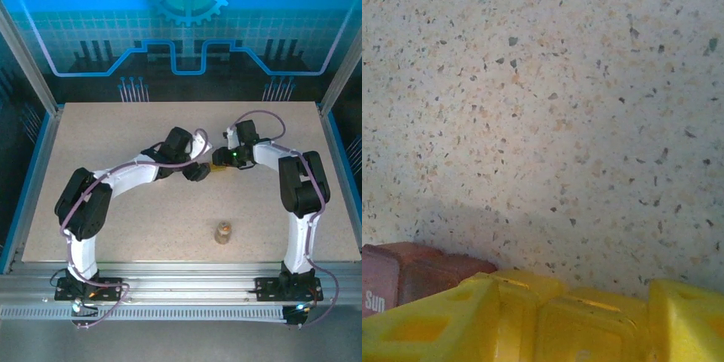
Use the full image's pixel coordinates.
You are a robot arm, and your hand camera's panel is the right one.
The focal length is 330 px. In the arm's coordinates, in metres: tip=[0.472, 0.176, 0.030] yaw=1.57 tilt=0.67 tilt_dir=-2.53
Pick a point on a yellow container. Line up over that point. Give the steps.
Yellow container: at (585, 333)
Going straight down, the gripper lands at: (577, 293)
Offset right in the image ≈ 0.004 m
Offset up in the image ≈ -0.009 m
Image right, in the arm's axes = (cos(yaw), sin(yaw)) = (cos(1.57), sin(1.57)) = (0.001, 1.000)
Image up, in the arm's axes = (-sin(yaw), cos(yaw)) = (-1.000, 0.001)
Move = offset right × image right + offset up × image up = 0.004 × (0.001, 1.000) + (-0.009) × (-1.000, 0.001) = (0.009, 0.004) m
New position = tip + move = (0.472, 0.176) + (0.009, 0.004) = (0.481, 0.180) m
Length of the move = √(0.009² + 0.004²) = 0.010 m
Lined up already (within 0.02 m)? 0.010 < 0.02, so yes
